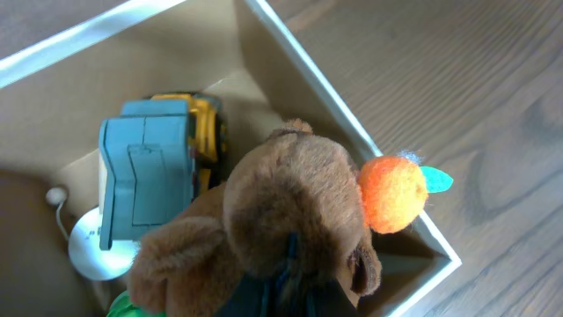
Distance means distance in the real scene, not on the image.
Going straight from the point at (324, 249) to the point at (279, 182) covers 22 mm.
In camera coordinates, the point at (248, 195) has a depth of 82 mm.
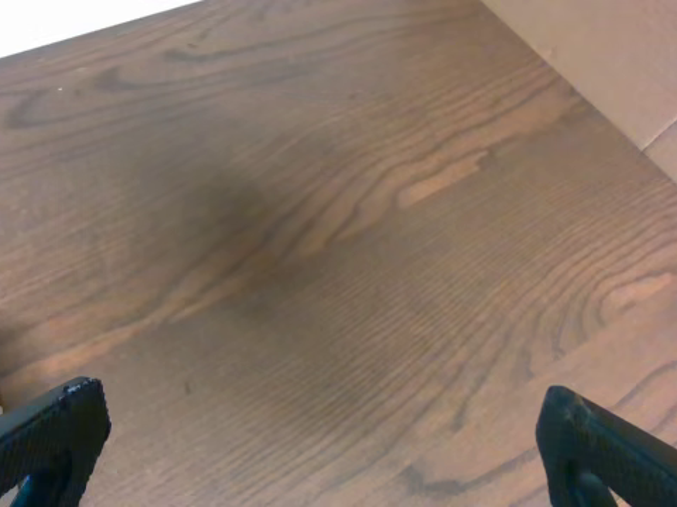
Going straight from the point at (477, 100) to the point at (415, 99) covers 70 mm.
In camera coordinates, the point at (549, 111) has a depth of 512 mm.
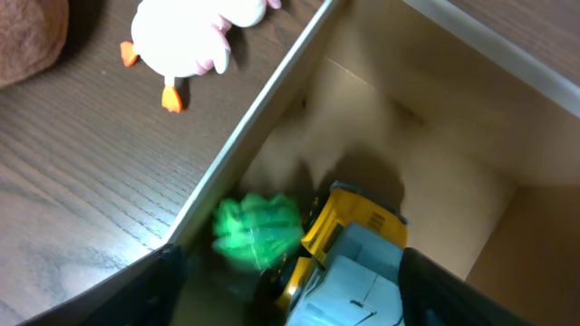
Going straight from the point at (312, 52) to the point at (304, 154) covers 81 mm.
In camera coordinates, the point at (225, 250) has a depth of 172 mm.
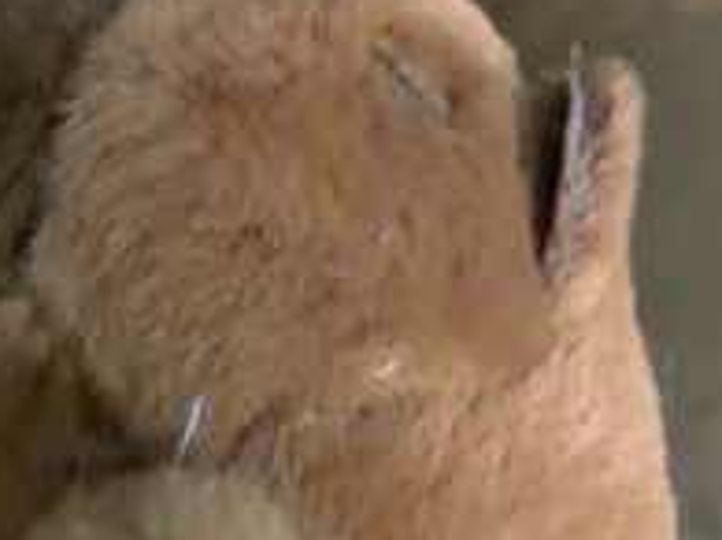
Going straight from the point at (164, 160) to the point at (501, 408) covers 33 mm.
In camera coordinates, the point at (305, 68) has a depth of 94 mm.
